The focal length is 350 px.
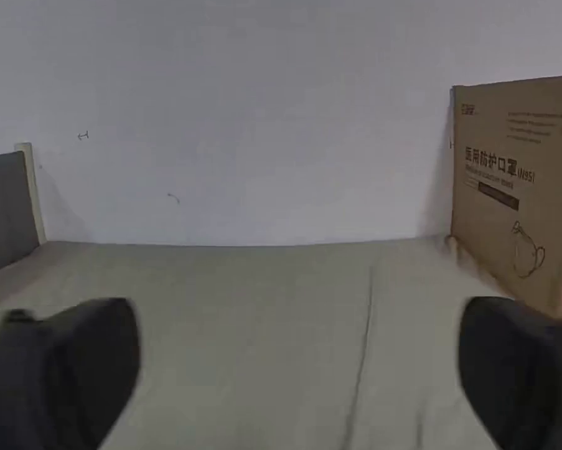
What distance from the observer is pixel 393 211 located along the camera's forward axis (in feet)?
3.68

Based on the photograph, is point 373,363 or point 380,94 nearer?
point 373,363

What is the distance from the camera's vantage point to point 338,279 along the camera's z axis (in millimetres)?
907

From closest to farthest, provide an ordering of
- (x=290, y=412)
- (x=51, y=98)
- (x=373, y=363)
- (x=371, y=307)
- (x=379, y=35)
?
(x=290, y=412), (x=373, y=363), (x=371, y=307), (x=379, y=35), (x=51, y=98)

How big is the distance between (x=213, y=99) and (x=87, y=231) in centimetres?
68.8

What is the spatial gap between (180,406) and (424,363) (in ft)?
1.32

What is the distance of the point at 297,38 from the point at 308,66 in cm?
9.2

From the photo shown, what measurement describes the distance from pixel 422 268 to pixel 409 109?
0.49m

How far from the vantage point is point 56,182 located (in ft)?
3.78

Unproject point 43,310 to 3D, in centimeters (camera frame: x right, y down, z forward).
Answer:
(-57.3, 23.7, 73.8)

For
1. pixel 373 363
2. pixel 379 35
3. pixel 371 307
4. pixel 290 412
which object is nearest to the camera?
pixel 290 412

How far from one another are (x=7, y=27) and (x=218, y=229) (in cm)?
117.0

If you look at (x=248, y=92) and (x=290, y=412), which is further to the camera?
(x=248, y=92)

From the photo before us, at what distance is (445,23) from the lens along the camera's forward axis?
907 millimetres

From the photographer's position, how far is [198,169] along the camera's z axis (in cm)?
110.8

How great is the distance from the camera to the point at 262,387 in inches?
21.71

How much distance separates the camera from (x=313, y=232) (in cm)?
115.3

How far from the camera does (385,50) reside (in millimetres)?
955

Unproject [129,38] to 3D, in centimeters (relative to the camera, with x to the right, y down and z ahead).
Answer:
(-51.2, -58.7, 97.7)

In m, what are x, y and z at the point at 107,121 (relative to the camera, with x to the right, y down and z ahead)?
(-0.595, -0.327, 1.072)

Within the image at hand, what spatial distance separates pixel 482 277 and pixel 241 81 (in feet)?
2.92

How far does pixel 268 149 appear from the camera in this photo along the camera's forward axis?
107.7 cm
